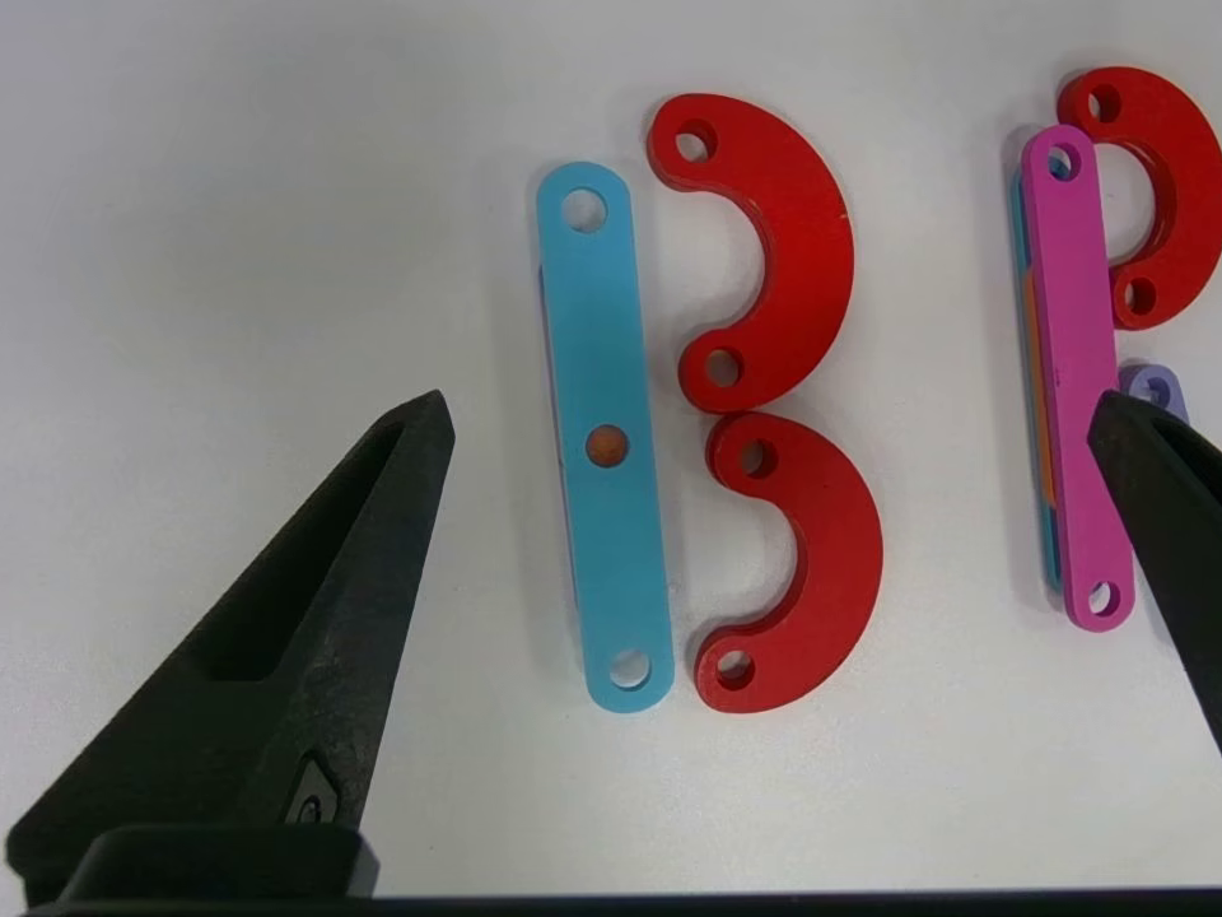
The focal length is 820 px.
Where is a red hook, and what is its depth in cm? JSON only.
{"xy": [758, 167], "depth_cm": 18.8}
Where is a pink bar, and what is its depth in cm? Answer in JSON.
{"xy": [1063, 199], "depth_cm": 20.5}
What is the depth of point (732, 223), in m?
0.195
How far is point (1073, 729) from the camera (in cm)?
22.9
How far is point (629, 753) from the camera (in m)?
0.196
